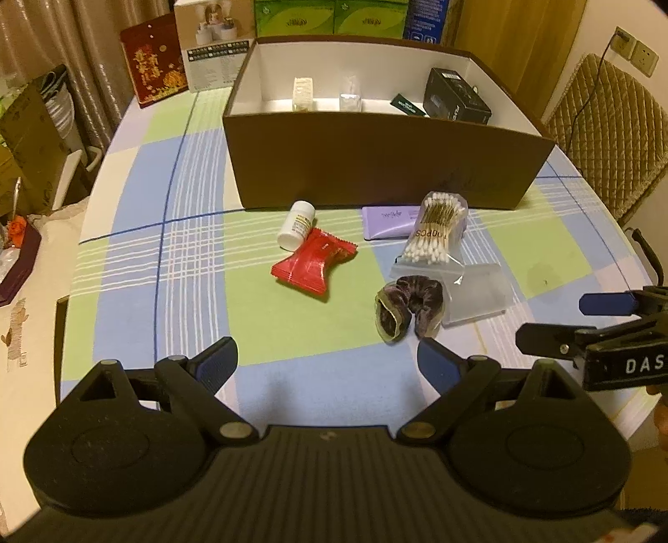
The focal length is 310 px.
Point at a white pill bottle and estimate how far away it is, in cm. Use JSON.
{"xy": [295, 229], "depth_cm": 28.8}
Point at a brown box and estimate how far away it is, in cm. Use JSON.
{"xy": [379, 155], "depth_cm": 27.5}
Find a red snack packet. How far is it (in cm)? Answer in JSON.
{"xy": [302, 270], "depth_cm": 26.5}
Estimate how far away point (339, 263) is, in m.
0.299
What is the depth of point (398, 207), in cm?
32.3
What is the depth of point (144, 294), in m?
0.270
